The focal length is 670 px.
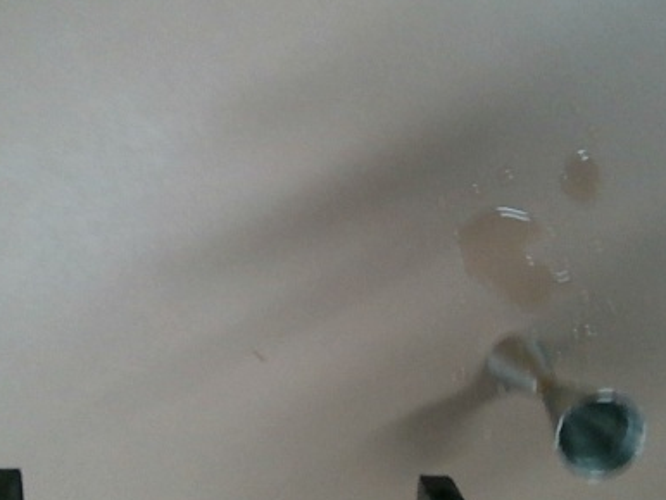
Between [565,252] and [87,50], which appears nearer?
[87,50]

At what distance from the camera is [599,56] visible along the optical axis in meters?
0.46

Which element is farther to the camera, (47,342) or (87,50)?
(47,342)

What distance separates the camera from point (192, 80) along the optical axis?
0.42m

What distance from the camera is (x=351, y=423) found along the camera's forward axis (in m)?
0.48

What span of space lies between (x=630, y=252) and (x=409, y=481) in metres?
0.22

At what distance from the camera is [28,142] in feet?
1.36

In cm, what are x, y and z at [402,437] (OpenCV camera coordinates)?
(4.9, 13.4, 48.4)

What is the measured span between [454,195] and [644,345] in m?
0.18

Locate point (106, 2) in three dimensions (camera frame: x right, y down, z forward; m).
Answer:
(-0.142, -0.155, 0.406)

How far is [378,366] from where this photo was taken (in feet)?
1.55

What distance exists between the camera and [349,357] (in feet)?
1.53

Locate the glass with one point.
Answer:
(580, 423)

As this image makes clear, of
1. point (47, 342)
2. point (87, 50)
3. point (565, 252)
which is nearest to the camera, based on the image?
point (87, 50)

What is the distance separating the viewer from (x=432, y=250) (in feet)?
1.52

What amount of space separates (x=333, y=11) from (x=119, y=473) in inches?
13.66

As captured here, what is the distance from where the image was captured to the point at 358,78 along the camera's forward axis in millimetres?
436
